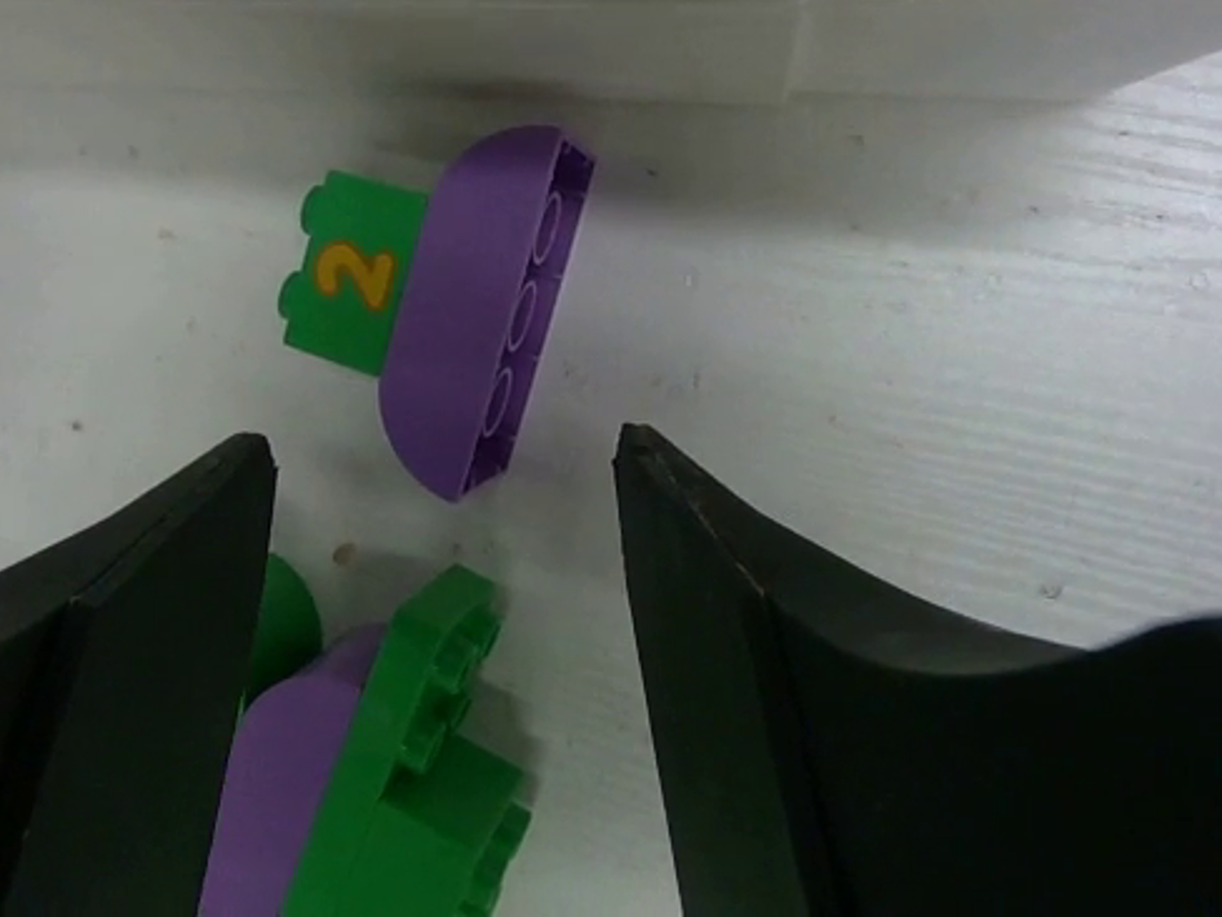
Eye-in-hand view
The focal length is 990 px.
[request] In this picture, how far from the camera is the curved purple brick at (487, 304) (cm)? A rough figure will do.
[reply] 16
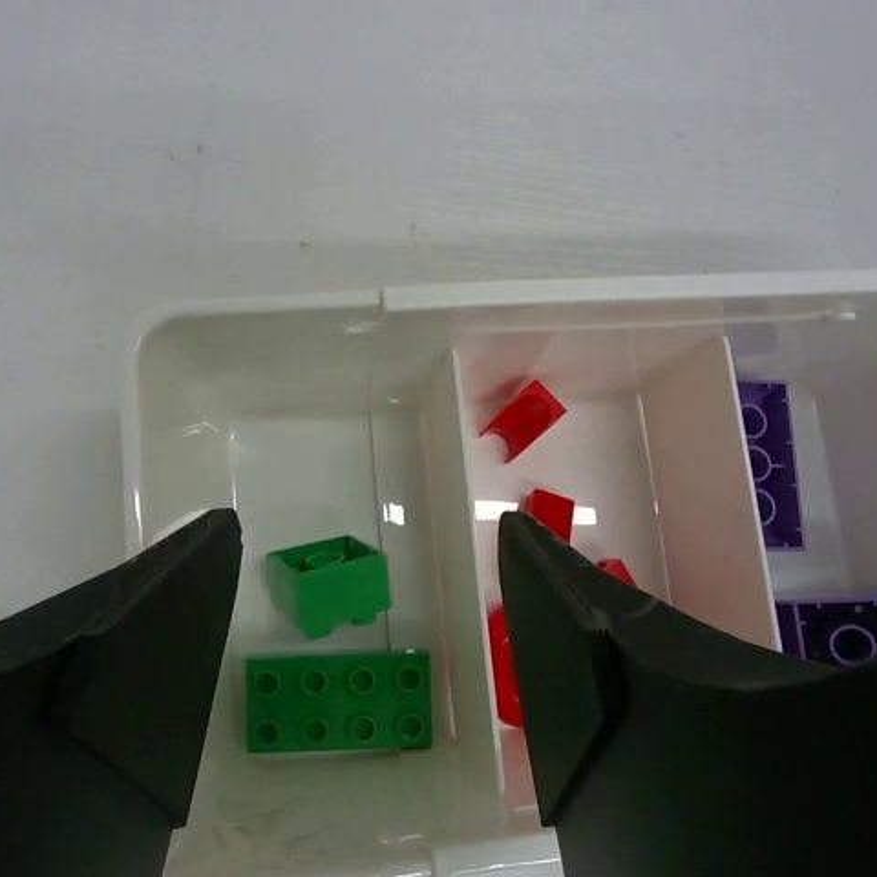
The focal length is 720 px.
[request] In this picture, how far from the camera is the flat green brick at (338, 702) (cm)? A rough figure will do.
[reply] 24
